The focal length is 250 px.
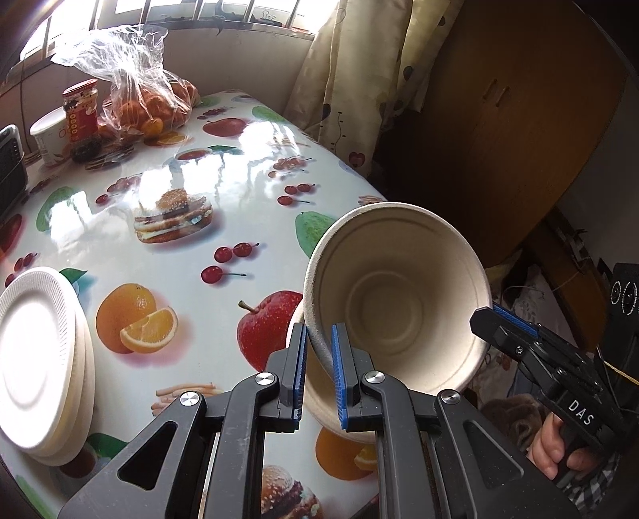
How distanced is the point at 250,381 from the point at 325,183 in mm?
316

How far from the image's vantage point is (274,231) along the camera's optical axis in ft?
0.875

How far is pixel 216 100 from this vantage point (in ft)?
1.459

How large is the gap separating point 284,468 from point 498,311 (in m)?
0.192

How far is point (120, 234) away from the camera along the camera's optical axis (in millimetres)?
198

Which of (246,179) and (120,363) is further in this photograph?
(246,179)

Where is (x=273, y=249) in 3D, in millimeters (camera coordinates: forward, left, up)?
(253, 46, 20)

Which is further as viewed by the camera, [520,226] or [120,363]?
[520,226]

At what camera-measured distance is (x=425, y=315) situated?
6.94 inches

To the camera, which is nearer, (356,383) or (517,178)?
(356,383)

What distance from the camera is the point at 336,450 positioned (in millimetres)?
155

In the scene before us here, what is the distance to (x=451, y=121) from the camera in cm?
71.2

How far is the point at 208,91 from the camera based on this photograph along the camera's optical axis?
48.5 cm

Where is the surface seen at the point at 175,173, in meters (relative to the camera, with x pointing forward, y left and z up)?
(0.275, 0.193, 0.129)

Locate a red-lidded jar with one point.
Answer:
[81,109]

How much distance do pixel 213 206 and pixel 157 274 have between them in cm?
10.7

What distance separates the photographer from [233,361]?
17.5 centimetres

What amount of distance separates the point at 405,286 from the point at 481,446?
0.145 metres
